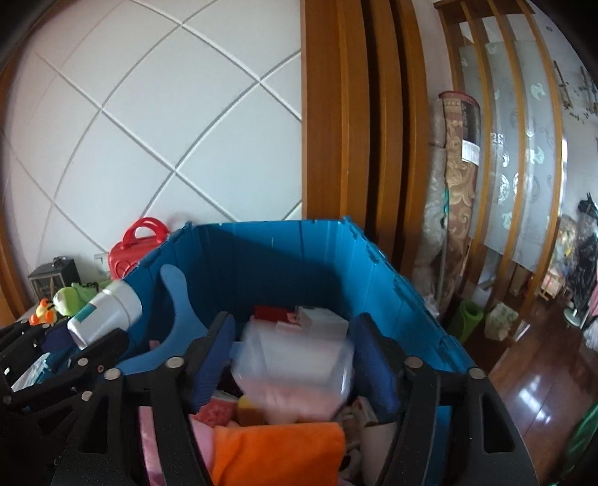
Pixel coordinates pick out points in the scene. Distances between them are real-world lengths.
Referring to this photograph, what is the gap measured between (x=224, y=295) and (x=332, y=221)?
1.115 ft

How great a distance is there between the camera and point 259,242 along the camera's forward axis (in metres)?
0.554

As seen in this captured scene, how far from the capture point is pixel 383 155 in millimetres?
674

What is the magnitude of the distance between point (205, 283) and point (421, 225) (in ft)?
2.649

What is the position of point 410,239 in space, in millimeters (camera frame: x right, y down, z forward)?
(462, -63, 836)

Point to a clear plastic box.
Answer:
[295, 359]

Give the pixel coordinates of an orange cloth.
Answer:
[280, 452]

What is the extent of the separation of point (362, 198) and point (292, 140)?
310 millimetres

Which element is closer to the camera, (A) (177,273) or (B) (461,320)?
(A) (177,273)

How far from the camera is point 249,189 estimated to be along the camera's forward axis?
0.751 m

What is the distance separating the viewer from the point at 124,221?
2.155 feet

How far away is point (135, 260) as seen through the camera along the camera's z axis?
1.850 feet

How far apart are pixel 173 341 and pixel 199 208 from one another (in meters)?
0.567

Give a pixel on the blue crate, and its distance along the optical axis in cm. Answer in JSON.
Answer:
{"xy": [284, 258], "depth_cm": 56.8}

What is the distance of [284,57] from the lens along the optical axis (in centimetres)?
58.2

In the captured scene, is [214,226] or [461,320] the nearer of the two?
[214,226]

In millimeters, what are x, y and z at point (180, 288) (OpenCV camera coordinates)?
(-183, 53, 337)

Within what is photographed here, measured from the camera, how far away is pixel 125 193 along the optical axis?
2.045 ft

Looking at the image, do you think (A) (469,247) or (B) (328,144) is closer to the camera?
(B) (328,144)

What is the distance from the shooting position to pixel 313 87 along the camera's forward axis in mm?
562
